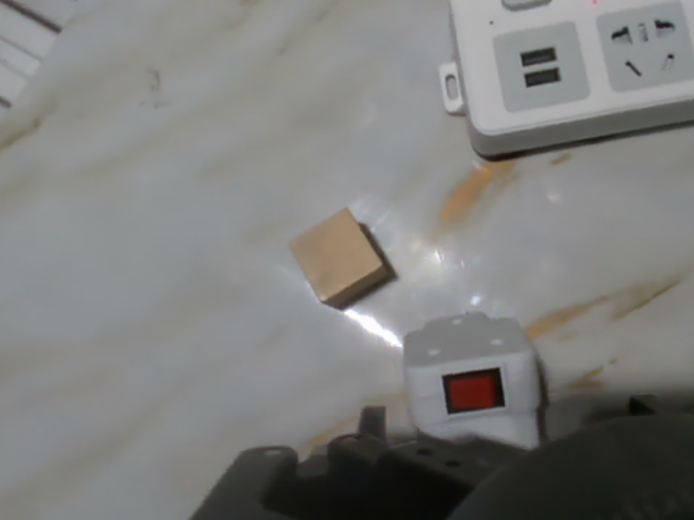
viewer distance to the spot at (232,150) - 31 cm
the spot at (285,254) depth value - 30 cm
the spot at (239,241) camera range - 31 cm
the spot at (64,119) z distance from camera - 33 cm
